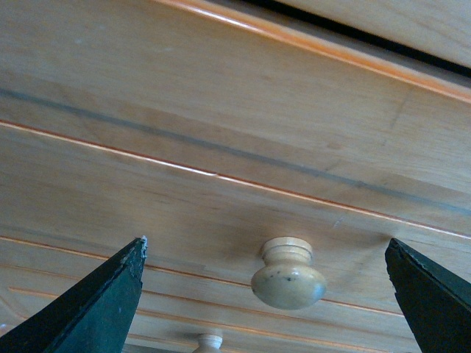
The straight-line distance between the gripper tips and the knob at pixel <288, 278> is 15 mm.
